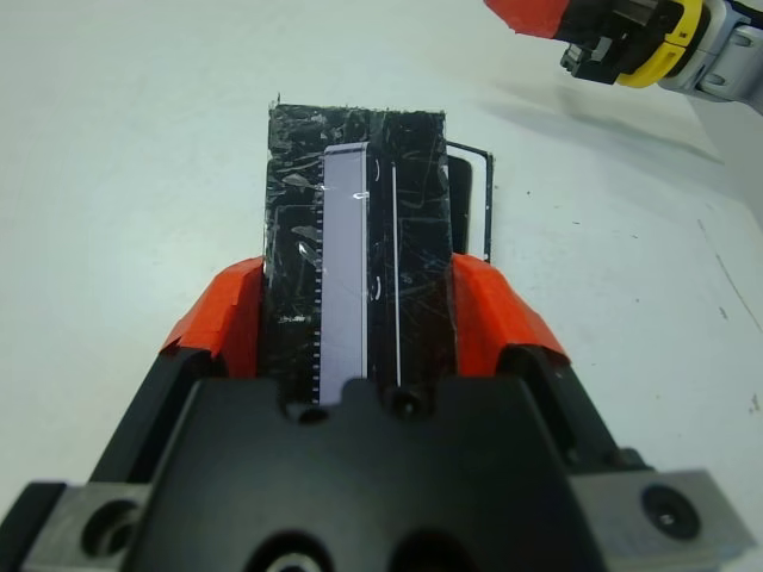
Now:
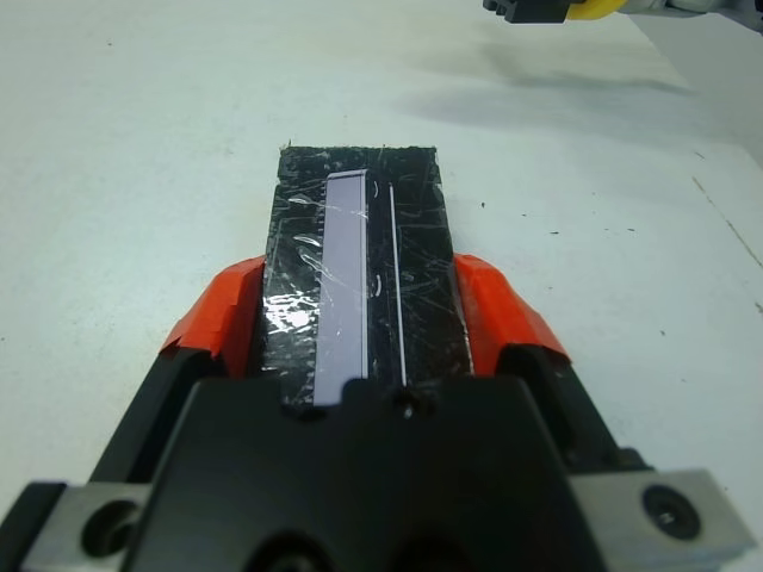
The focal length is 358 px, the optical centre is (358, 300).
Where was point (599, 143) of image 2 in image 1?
[625, 175]
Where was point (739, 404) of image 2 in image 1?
[666, 336]
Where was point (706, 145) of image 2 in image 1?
[715, 199]
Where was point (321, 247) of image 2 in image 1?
moved
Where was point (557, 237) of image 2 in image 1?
[569, 217]
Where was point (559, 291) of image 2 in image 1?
[559, 244]
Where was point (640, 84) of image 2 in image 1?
[678, 149]
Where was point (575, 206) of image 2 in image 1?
[590, 205]
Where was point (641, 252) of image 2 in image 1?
[629, 241]
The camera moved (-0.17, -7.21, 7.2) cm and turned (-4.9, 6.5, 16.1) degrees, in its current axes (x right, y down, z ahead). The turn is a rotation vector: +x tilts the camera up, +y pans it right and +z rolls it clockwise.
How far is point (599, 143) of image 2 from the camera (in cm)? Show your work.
In image 1: (625, 175)
Lens distortion: small
Without the rotation = (625, 175) rotated by (4.9, -6.5, -16.1) degrees = (530, 87)
Parallax in x = 530 − 599 = -69 px
Pixels from centre = 530 − 358 = 172 px
Depth = (focal length × move right − pixels from centre × move ahead) / parallax = (358 × (-0.17) − 172 × 7.2) / (-69) = (-60.86 − 1238.4) / (-69) = -1299.26 / (-69) = 18.8 cm
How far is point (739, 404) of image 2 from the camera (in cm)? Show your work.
In image 1: (666, 336)
Lens distortion: too large to triangulate
Depth by eye ≈ 11.6 cm
